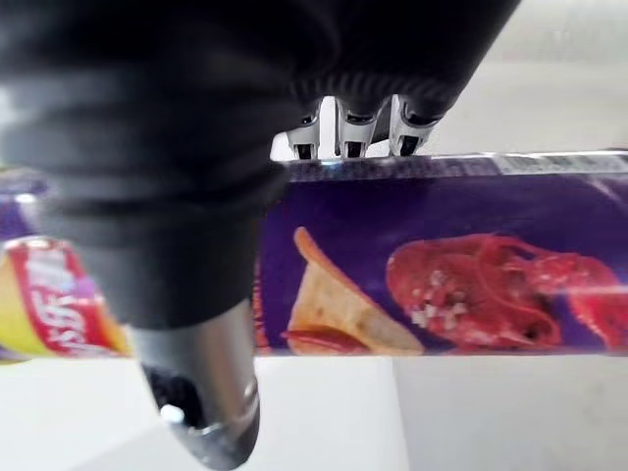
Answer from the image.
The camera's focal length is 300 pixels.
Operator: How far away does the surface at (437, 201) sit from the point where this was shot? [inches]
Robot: Maybe 3.1 inches.
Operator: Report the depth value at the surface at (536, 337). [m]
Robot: I'd say 0.078 meters.
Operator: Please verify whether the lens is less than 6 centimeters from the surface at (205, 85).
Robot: yep
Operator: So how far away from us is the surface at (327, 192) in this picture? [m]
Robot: 0.082 meters.
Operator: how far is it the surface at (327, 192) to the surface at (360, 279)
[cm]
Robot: 2.6 centimeters or so.
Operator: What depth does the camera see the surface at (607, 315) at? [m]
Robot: The camera is 0.075 meters from the surface at (607, 315).
